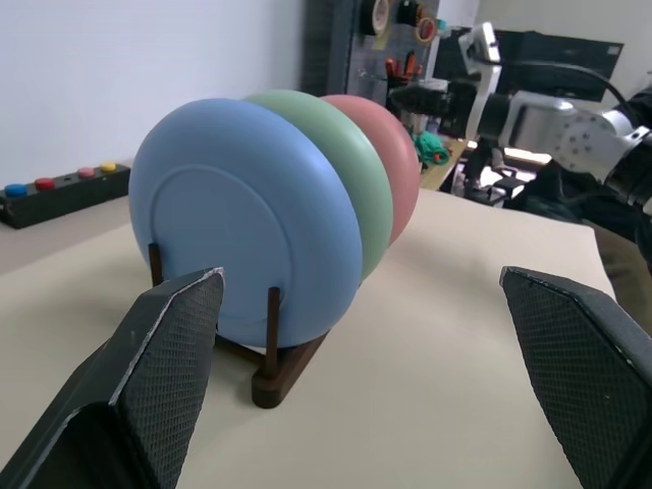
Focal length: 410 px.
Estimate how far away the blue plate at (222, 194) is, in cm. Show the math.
Real span ≈ 17.1 cm
Endpoints: (155, 126), (341, 315)
Span in pixels = √((341 − 155)² + (315 − 126)²) = 265 px
Distance from the camera = focal length × real span ÷ span in pixels = 410 × 17.1 ÷ 265 = 26.5 cm
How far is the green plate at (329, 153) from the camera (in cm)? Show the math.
Real span ≈ 13.7 cm
Endpoints: (289, 91), (388, 244)
Span in pixels = √((388 − 289)² + (244 − 91)²) = 182 px
Distance from the camera = focal length × real span ÷ span in pixels = 410 × 13.7 ÷ 182 = 30.9 cm
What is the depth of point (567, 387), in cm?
7.4
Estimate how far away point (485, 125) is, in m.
0.42
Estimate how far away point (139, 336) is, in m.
0.07
